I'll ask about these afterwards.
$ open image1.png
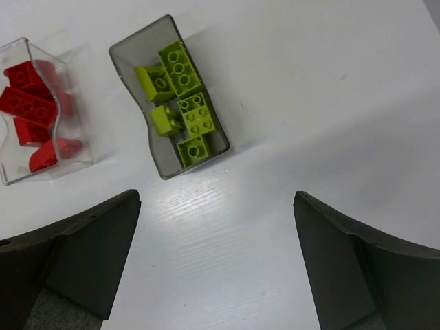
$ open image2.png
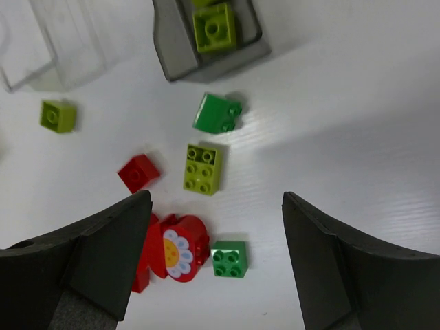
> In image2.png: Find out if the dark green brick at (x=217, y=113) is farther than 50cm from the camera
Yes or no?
no
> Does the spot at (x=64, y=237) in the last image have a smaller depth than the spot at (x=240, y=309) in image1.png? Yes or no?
yes
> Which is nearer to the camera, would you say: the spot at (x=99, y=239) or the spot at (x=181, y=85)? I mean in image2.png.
the spot at (x=99, y=239)
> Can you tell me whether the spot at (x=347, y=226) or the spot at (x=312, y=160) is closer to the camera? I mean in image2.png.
the spot at (x=347, y=226)
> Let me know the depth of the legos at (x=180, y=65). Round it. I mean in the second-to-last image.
32cm
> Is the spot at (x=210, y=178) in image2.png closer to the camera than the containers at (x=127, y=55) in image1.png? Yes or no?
yes
